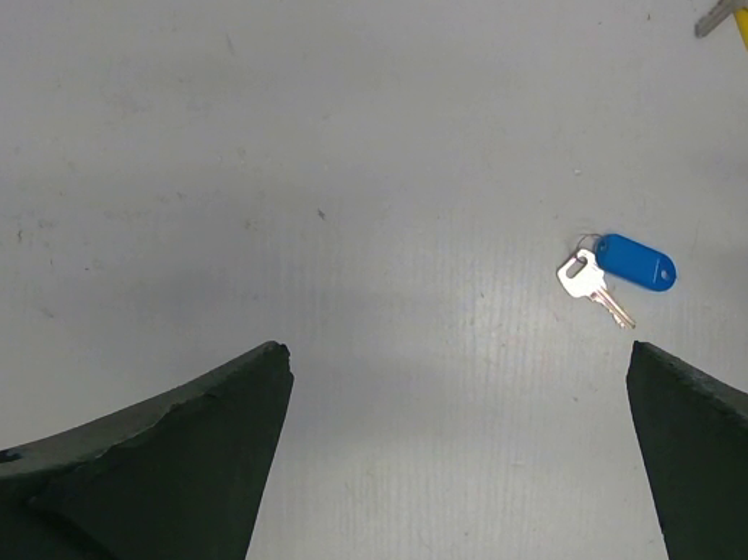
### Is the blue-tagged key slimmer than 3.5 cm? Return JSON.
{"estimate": true}

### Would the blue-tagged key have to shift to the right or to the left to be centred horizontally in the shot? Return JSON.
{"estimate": "left"}

